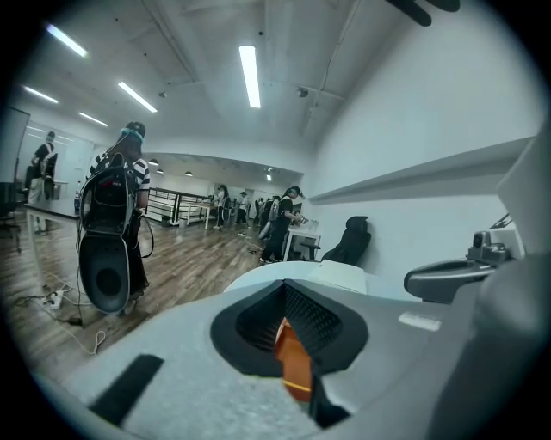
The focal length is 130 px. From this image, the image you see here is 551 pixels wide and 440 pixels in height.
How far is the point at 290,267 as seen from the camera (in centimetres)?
67.4

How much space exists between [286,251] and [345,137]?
2003mm

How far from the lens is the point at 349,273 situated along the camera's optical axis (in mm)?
582

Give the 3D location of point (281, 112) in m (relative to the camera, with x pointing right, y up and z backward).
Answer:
(0.057, 2.325, -2.350)

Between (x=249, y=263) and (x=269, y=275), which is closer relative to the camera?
(x=269, y=275)

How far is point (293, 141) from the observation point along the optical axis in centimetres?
305.0

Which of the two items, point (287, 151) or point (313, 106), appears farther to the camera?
point (287, 151)

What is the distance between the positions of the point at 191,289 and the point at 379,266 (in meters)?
1.83

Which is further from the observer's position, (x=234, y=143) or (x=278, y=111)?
(x=234, y=143)

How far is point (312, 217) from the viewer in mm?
2979

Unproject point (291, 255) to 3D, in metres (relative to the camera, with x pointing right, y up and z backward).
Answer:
(0.307, -0.872, -2.995)

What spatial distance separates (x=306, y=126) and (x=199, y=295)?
3521mm

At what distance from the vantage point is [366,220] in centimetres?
116.6

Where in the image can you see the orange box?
(294,365)

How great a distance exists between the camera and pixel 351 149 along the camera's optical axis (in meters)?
1.34

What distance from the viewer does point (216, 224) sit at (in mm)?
3979

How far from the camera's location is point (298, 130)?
288.6 cm

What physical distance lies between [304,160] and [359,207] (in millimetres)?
2268
